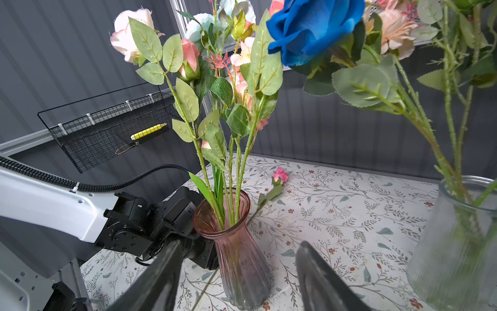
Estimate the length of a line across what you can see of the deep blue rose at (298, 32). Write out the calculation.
True span ≈ 6.1 cm
Edge pixels: (269, 32), (350, 32)
Span in pixels = 350 − 269 = 81 px
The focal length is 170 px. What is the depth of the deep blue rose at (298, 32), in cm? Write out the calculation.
Distance from the camera = focal length × true span ÷ span in pixels = 170 × 6.1 ÷ 81 = 12.8 cm
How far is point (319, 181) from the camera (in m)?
0.59
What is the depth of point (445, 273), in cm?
25.4
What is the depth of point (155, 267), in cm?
7.0
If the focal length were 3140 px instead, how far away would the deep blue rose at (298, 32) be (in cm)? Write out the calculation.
Distance from the camera = focal length × true span ÷ span in pixels = 3140 × 6.1 ÷ 81 = 236.5 cm
